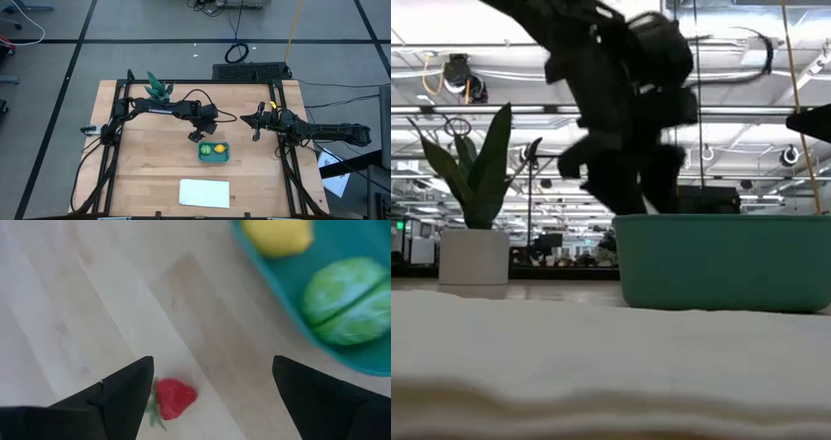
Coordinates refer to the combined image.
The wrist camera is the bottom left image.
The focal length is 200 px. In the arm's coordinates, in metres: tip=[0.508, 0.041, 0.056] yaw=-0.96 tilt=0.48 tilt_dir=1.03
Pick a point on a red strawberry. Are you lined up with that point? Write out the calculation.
Red strawberry: pixel (176, 397)
Where the gripper would land: (223, 361)
Gap right in the image ≈ -0.033 m
Gap up in the image ≈ -0.027 m
Image right, in the arm's axes = (cos(yaw), sin(yaw)) = (cos(-0.96), sin(-0.96)) = (0.574, -0.819)
Image up, in the arm's axes = (-sin(yaw), cos(yaw)) = (0.819, 0.574)
Move = gap right × image right + gap up × image up = -0.033 × (0.574, -0.819) + (-0.027) × (0.819, 0.574) = (-0.041, 0.012) m
Goal = tip + move = (0.508, 0.041) + (-0.041, 0.012) = (0.467, 0.053) m
Length of the move = √((-0.041)² + 0.012²) = 0.043 m
Lined up (within 0.02 m)? 0.043 ≥ 0.02, so no
